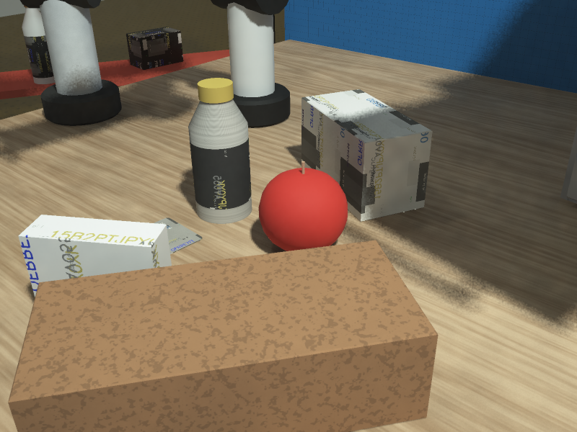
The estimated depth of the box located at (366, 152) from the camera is 20.3 inches.
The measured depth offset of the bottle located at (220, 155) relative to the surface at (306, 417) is 7.4 inches.
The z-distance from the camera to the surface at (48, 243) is 15.6 inches.
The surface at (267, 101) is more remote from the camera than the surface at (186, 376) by 17.8 inches.
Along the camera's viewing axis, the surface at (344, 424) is 13.2 inches out.
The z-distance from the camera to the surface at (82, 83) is 30.3 inches.
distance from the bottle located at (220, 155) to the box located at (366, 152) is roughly 4.9 inches
